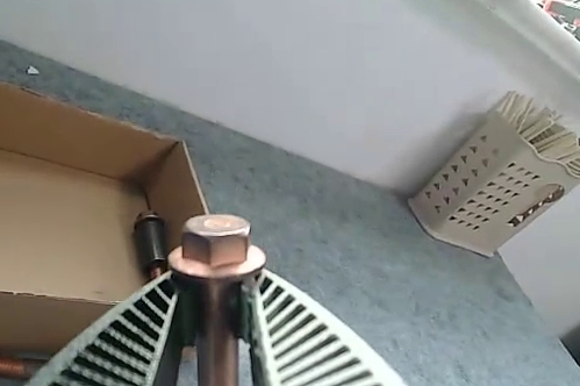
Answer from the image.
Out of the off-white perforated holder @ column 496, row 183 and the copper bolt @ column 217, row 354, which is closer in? copper bolt
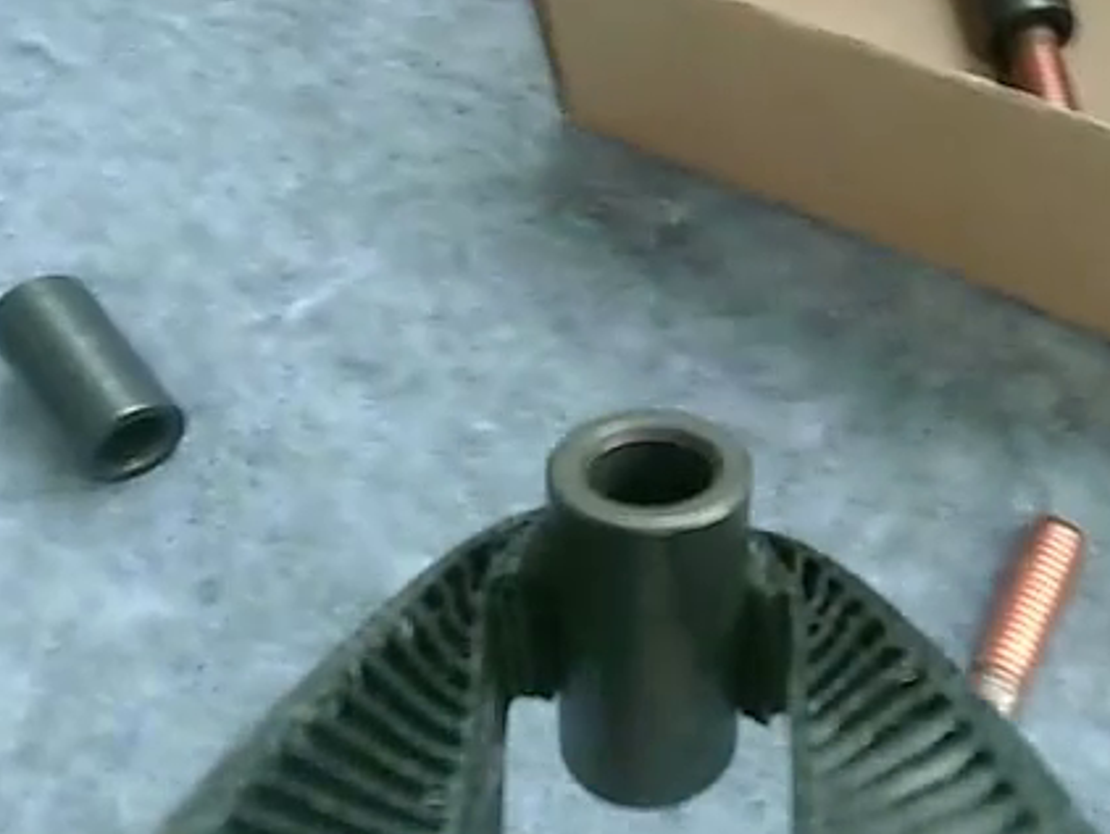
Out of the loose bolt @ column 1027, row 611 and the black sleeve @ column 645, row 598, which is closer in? black sleeve
